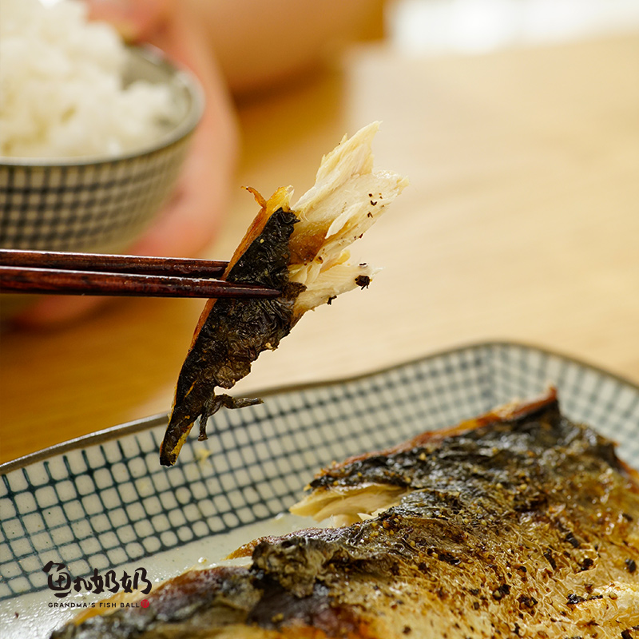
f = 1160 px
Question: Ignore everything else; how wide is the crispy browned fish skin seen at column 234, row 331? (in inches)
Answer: 0.6 inches

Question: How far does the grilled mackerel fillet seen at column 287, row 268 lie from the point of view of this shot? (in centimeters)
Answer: 21.1 centimeters

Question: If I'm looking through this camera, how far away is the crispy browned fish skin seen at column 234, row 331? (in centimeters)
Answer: 21.1 centimeters

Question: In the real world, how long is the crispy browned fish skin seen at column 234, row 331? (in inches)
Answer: 2.0 inches

